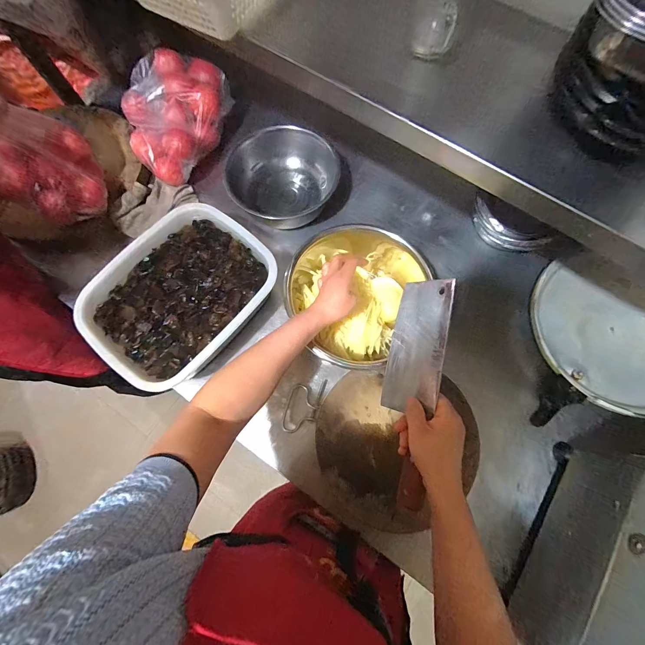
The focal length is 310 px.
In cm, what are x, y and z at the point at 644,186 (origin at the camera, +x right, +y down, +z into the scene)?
(42.5, -17.9, 40.5)

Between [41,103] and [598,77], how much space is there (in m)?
1.374

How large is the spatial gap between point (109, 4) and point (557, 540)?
4.652 ft

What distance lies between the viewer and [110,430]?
1502 millimetres

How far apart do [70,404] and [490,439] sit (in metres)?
1.672

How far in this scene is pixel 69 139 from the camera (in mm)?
599

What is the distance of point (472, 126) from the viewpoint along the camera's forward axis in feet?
1.917

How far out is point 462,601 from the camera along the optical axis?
29.7cm

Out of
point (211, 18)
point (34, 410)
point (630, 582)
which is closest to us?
point (630, 582)

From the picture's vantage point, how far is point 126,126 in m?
0.751

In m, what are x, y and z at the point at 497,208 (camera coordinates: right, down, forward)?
(0.349, -0.229, 0.612)

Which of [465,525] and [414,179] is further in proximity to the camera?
[414,179]

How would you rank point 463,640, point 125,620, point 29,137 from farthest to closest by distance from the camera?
point 29,137
point 463,640
point 125,620

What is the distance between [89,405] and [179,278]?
126.1 cm

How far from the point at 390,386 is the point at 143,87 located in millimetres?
839

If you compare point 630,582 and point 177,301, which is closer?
point 630,582

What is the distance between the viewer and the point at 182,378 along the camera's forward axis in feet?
1.692

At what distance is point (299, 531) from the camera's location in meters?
0.469

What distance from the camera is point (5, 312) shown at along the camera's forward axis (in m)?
0.572

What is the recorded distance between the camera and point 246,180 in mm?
709

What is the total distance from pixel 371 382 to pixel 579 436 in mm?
421

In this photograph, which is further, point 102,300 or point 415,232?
point 415,232

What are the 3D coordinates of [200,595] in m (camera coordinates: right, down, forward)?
(-0.087, 0.195, 0.219)
